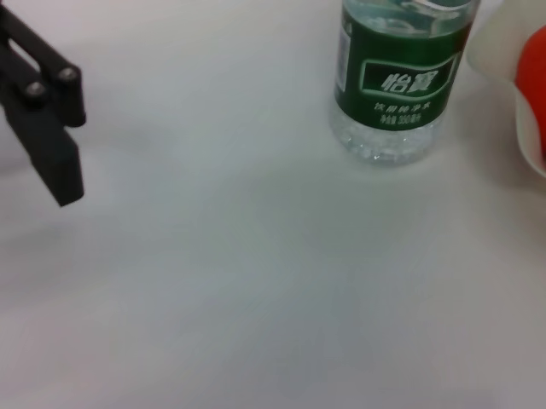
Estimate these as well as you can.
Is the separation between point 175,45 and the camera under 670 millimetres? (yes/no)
Yes
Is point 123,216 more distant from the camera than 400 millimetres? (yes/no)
No
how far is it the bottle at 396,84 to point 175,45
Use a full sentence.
Between the bottle at 396,84 and point 175,45, the distance is 6.8 inches.
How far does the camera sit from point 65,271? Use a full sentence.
The distance from the camera to point 65,271 is 9.6 inches.
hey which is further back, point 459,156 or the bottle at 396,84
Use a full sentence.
In this photo, of point 459,156 and the bottle at 396,84, the more distant one is point 459,156.
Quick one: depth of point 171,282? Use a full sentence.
The depth of point 171,282 is 9.4 inches.
